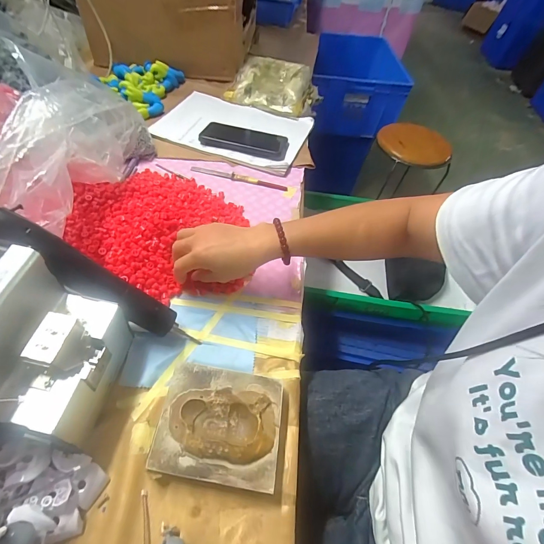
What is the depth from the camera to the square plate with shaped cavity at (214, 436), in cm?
31.5
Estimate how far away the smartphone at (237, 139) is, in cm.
63.7
